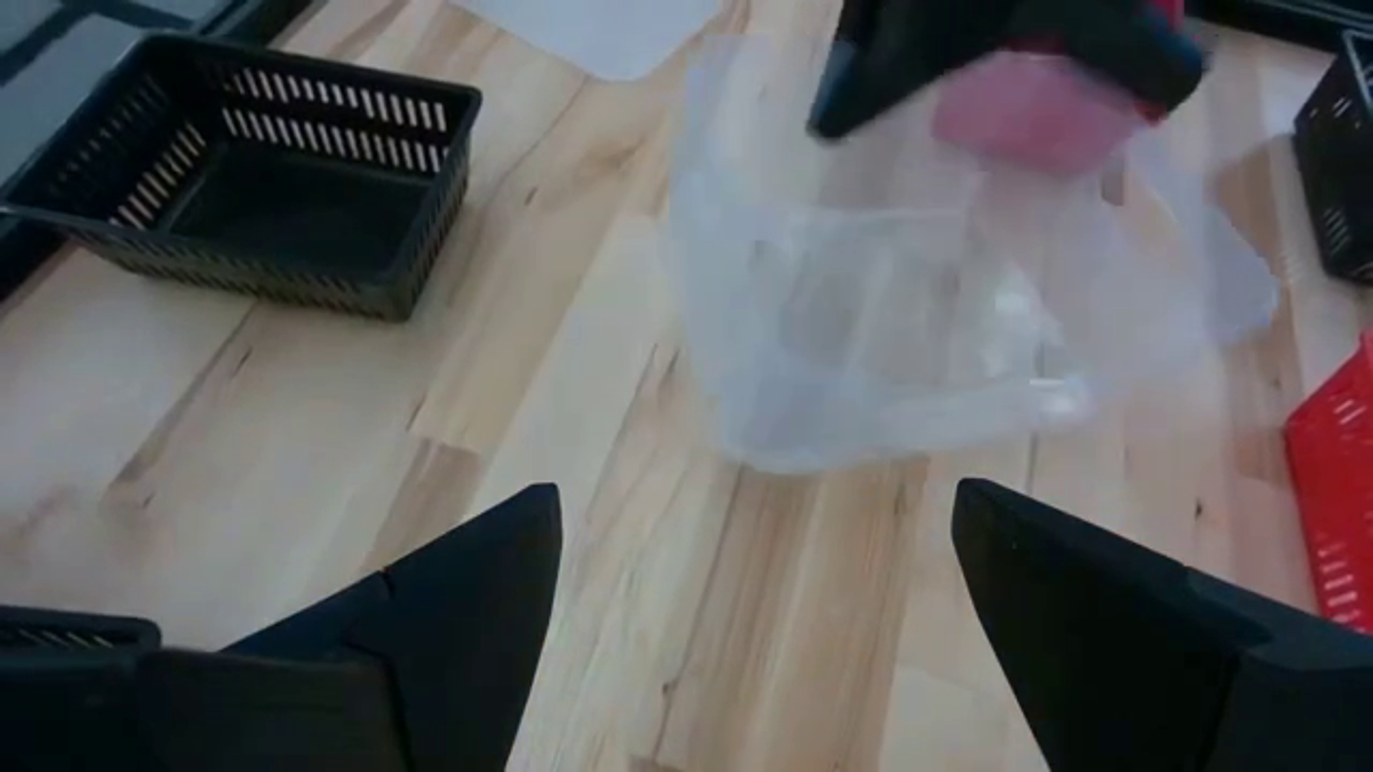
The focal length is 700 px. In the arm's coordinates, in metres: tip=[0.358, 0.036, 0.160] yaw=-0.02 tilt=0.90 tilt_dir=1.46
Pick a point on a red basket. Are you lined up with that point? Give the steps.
Red basket: at (1326, 432)
Spot straight below the gripper: (673, 683)
Offset right in the picture ~ 0.283 m
Offset up in the picture ~ 0.103 m
Picture right, in the arm's axes = (cos(yaw), sin(yaw)) = (cos(-0.02), sin(-0.02)) = (1.000, -0.020)
Picture up, in the arm's axes = (-sin(yaw), cos(yaw)) = (0.020, 1.000)
Move = offset right * picture right + offset up * picture up = 0.283 * (1.000, -0.020) + 0.103 * (0.020, 1.000) = (0.285, 0.097) m
Target = tip + move = (0.358, 0.036) + (0.285, 0.097) = (0.643, 0.133) m
Distance to move = sqrt(0.285**2 + 0.097**2) = 0.301 m
Lined up (within 0.02 m)? 0.301 >= 0.02, so no
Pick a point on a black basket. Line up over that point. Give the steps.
Black basket: at (249, 170)
Spot straight below the gripper: (673, 683)
Offset right in the picture ~ -0.215 m
Offset up in the picture ~ 0.230 m
Picture right, in the arm's axes = (cos(yaw), sin(yaw)) = (cos(-0.02), sin(-0.02)) = (1.000, -0.020)
Picture up, in the arm's axes = (-sin(yaw), cos(yaw)) = (0.020, 1.000)
Move = offset right * picture right + offset up * picture up = -0.215 * (1.000, -0.020) + 0.230 * (0.020, 1.000) = (-0.210, 0.234) m
Target = tip + move = (0.358, 0.036) + (-0.210, 0.234) = (0.148, 0.270) m
Distance to move = sqrt((-0.210)**2 + 0.234**2) = 0.314 m
Already lined up (within 0.02 m)? 0.314 >= 0.02, so no
